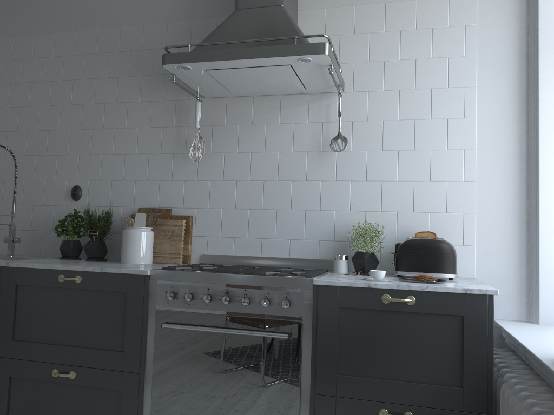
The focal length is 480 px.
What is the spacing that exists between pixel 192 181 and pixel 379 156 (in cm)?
111

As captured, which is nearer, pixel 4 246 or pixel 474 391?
pixel 474 391

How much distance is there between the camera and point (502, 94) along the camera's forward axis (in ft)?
8.14

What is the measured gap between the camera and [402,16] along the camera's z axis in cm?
264

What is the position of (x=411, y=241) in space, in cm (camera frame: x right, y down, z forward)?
(66, 17, 234)

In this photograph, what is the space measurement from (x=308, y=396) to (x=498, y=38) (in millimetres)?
2032

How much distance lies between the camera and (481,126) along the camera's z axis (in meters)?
2.50

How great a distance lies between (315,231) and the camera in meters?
2.68

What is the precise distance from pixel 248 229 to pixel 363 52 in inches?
47.1

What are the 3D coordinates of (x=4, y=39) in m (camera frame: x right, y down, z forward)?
(-1.89, -1.17, 3.33)

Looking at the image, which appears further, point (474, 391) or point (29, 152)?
point (29, 152)

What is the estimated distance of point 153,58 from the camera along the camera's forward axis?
3.02 meters

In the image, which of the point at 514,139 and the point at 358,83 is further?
the point at 358,83

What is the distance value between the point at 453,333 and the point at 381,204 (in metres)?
0.88

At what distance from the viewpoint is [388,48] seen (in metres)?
2.65

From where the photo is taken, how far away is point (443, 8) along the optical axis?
2.59m

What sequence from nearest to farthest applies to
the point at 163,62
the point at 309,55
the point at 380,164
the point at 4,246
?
the point at 309,55 → the point at 163,62 → the point at 380,164 → the point at 4,246

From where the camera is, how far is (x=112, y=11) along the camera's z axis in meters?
3.13

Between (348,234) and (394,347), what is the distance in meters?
0.81

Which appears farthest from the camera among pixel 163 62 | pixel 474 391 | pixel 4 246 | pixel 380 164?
pixel 4 246

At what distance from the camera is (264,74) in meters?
2.44

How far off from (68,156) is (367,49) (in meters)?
1.99

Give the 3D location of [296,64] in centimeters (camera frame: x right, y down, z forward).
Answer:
(9, -69, 229)
